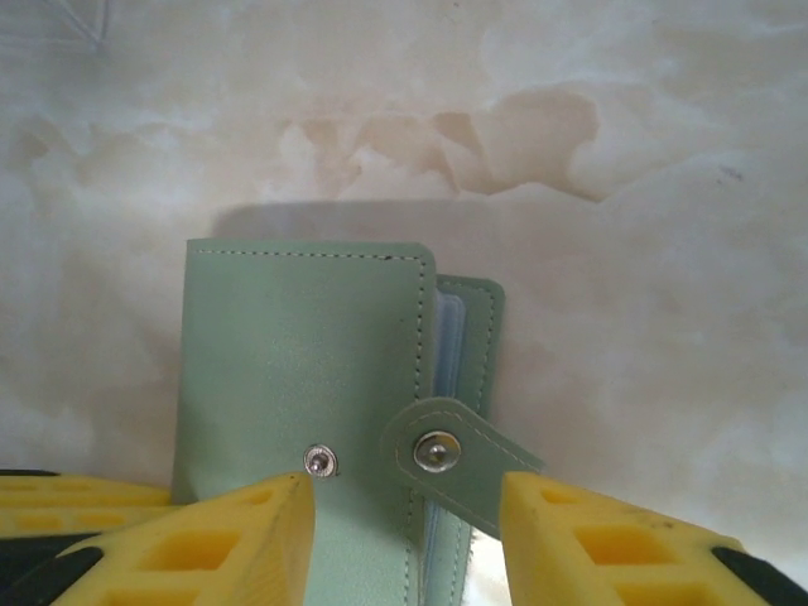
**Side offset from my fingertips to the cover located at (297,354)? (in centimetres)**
2.5 cm to the left

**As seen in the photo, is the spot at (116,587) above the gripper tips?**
no

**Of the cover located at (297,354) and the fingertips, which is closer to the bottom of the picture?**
the fingertips

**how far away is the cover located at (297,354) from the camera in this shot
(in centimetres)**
11.6 cm

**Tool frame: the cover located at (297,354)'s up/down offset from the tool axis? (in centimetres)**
1.2 cm up

